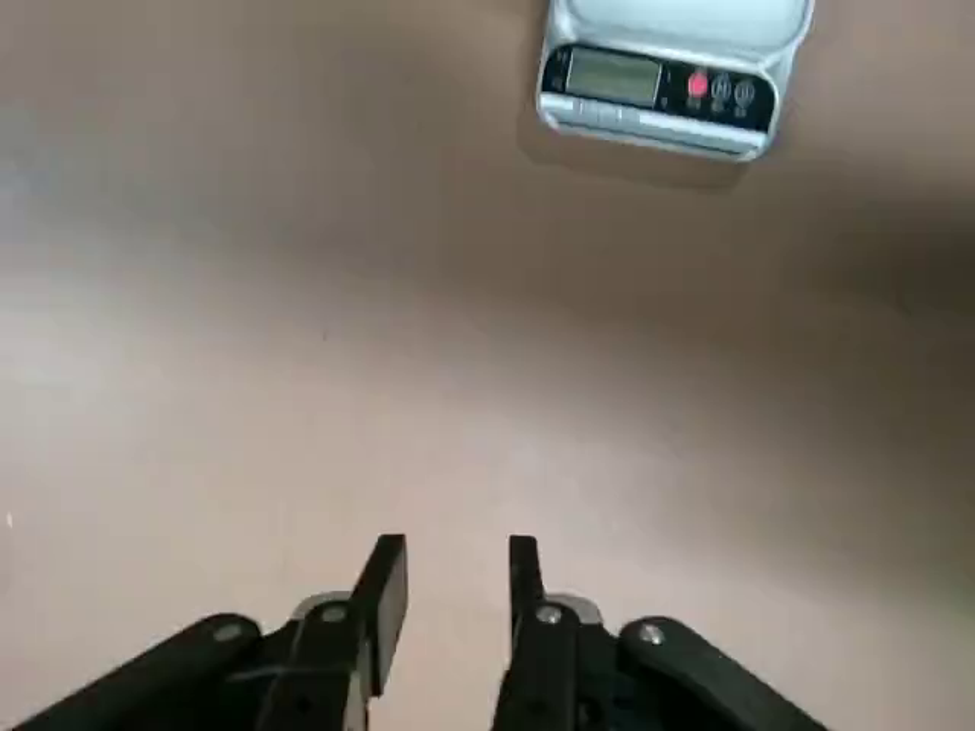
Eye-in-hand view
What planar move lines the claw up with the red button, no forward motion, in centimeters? right: 12.9cm / up: 20.1cm
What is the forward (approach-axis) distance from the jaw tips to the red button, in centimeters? 22.5cm
